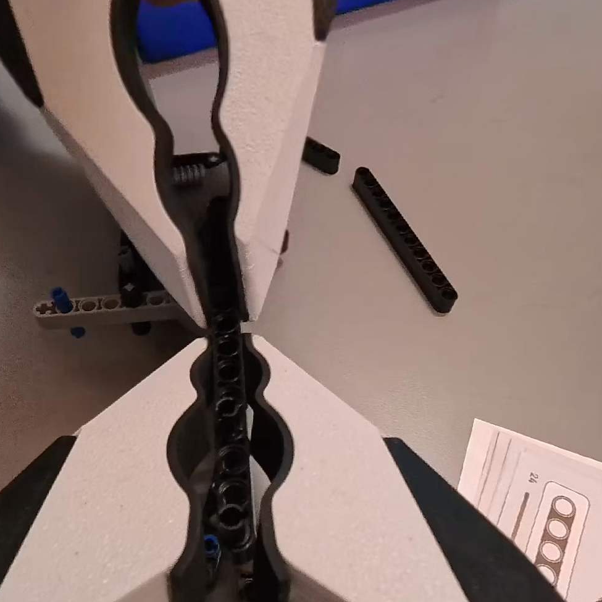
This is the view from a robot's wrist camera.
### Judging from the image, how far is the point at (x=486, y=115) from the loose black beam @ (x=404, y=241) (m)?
0.117

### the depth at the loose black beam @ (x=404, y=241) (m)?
0.231

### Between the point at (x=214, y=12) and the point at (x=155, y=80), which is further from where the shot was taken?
point at (x=155, y=80)

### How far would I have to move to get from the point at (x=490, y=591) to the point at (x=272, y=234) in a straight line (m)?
0.088

